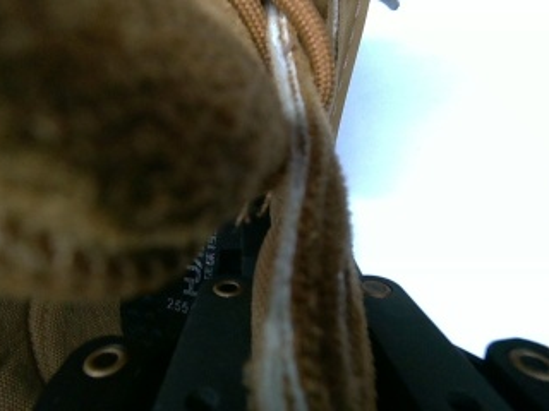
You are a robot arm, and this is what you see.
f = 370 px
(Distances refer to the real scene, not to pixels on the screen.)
Euclidean distance the spot at x=505, y=127 to the spot at x=470, y=322 ... 17.9 centimetres
the spot at x=350, y=180 distance to camera ... 35.6 centimetres
the spot at x=491, y=149 distance to camera ... 34.2 centimetres
the spot at x=470, y=322 depth estimate ... 35.8 centimetres
range to the spot at x=222, y=343 ... 6.2 centimetres
the spot at x=505, y=127 camera range ... 33.8 centimetres
depth at the spot at x=398, y=336 ... 6.6 centimetres
